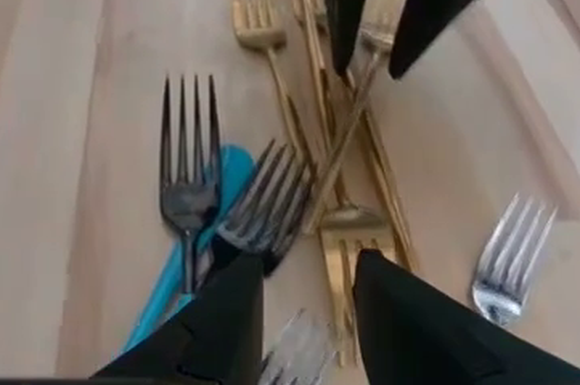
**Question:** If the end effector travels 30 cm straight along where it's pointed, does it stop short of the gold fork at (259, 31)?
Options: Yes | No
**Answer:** No

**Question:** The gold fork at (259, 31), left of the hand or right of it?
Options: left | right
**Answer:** left

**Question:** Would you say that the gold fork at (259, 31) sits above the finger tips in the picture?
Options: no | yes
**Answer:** yes

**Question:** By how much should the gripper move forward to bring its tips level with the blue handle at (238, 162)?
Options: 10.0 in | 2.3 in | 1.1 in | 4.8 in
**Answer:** 4.8 in

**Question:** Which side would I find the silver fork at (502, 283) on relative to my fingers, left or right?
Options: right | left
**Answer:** right

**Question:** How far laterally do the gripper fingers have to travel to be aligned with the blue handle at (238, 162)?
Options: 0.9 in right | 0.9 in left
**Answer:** 0.9 in left

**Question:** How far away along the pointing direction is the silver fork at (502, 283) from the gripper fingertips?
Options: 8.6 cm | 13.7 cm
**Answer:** 8.6 cm

